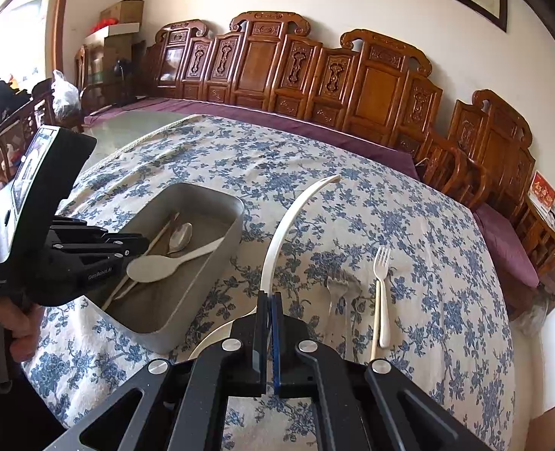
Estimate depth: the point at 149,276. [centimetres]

23.2 cm

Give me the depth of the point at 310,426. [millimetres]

158 mm

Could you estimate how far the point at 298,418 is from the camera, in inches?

6.4 in

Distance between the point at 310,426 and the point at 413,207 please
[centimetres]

49.2 cm

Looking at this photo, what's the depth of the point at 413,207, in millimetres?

483 mm

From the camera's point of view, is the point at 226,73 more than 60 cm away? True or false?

true

